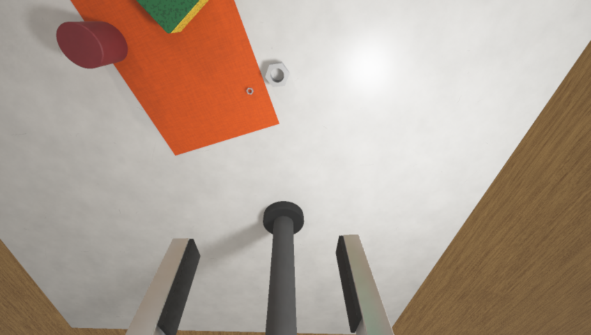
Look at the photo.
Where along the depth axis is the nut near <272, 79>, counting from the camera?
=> around 35.5 centimeters
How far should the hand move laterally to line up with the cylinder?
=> 22.7 centimeters to the left
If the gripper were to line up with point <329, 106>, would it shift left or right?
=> right
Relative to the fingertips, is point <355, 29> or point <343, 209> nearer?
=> point <355, 29>
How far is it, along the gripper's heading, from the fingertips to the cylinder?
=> around 25.8 centimeters
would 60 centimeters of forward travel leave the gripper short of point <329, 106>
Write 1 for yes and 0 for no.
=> 0
